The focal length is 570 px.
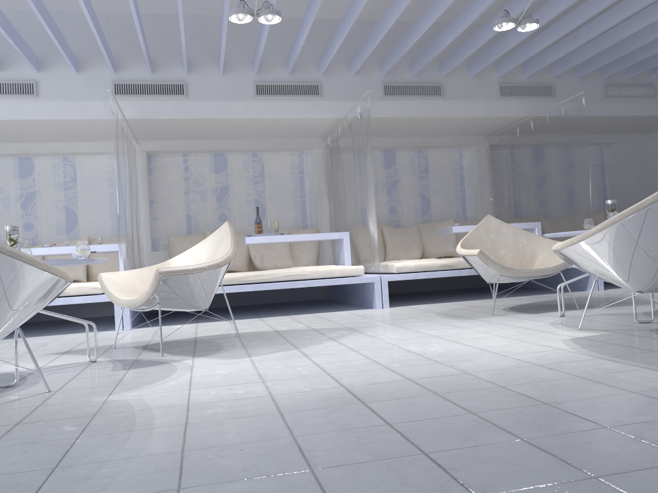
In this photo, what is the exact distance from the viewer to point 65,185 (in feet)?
21.8

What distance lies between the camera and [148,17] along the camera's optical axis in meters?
5.76

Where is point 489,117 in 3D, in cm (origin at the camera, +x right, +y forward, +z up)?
(186, 659, 149)

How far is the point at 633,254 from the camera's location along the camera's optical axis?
2574 millimetres

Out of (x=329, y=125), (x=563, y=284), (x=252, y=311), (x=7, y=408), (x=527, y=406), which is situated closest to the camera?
(x=527, y=406)

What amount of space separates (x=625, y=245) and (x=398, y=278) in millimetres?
2674

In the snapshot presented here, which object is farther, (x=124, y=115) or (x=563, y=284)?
(x=124, y=115)

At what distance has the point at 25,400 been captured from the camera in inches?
84.0

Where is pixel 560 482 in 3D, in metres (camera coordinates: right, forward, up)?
(0.44, 1.07, -0.45)

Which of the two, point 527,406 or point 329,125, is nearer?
point 527,406

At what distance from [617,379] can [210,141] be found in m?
5.75

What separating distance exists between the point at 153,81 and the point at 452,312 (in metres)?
3.71

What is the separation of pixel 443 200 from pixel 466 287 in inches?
47.5

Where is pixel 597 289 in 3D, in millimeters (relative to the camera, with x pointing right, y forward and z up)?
(2620, 5564, -417)

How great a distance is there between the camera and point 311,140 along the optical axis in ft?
23.3

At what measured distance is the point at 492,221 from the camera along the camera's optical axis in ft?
15.4

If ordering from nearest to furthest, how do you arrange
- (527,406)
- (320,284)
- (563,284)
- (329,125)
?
(527,406) < (563,284) < (320,284) < (329,125)

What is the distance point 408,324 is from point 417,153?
14.0ft

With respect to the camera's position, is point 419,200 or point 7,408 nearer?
point 7,408

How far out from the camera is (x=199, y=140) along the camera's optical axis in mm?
6796

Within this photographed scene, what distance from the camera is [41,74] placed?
5.52 metres

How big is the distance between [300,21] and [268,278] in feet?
9.66

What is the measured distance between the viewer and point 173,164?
691 cm
